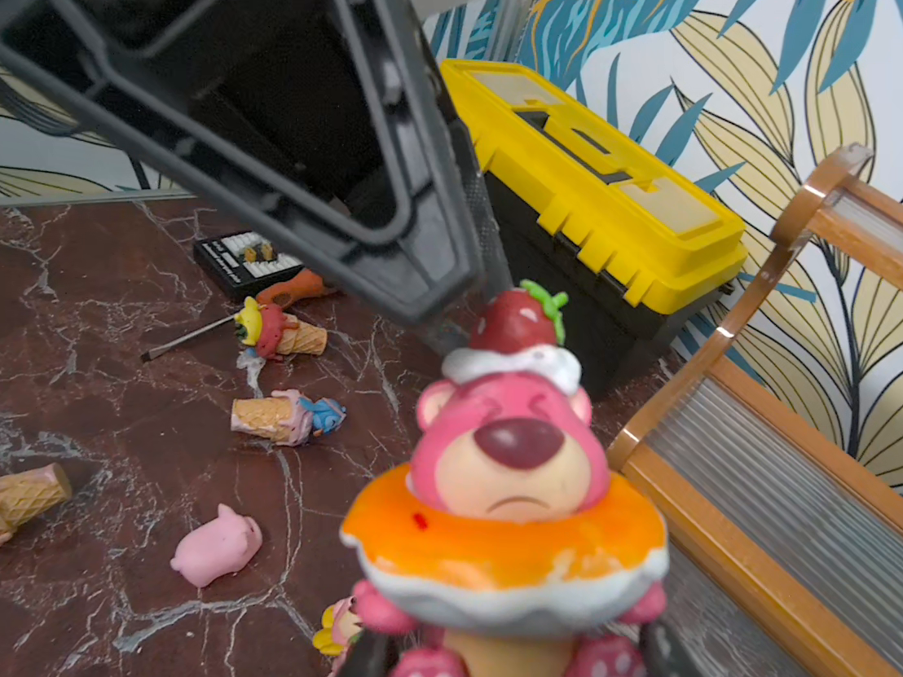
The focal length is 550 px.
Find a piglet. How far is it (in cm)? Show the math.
Location: (219, 544)
Edges: (197, 528), (239, 570)
Size in the image = √((239 - 197)² + (570 - 528)²) = 59 px
Physical size ≈ 3.4 cm
Depth = focal length × physical size / size in the image = 550 × 3.4 / 59 = 31.7 cm
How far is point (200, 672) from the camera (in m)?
0.29
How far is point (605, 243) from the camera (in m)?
0.47
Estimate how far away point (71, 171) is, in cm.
56.3
